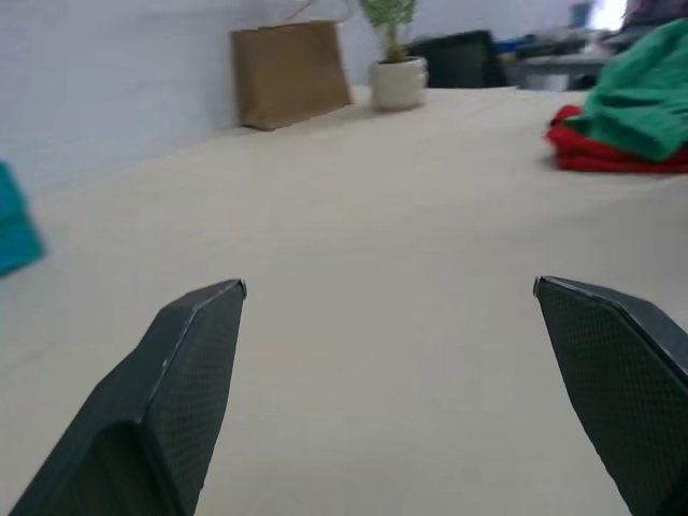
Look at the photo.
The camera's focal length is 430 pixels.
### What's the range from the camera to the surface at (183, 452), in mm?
64

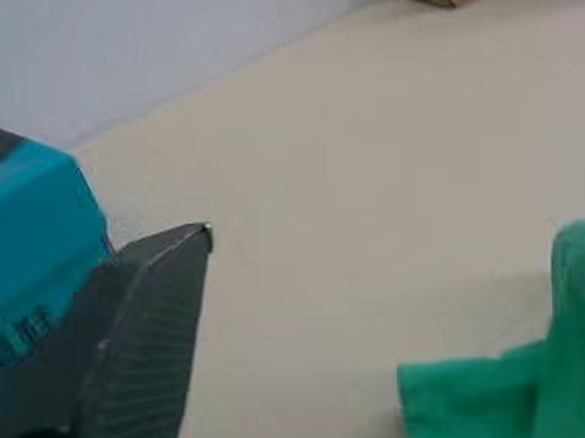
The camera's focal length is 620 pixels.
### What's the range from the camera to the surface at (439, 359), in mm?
261

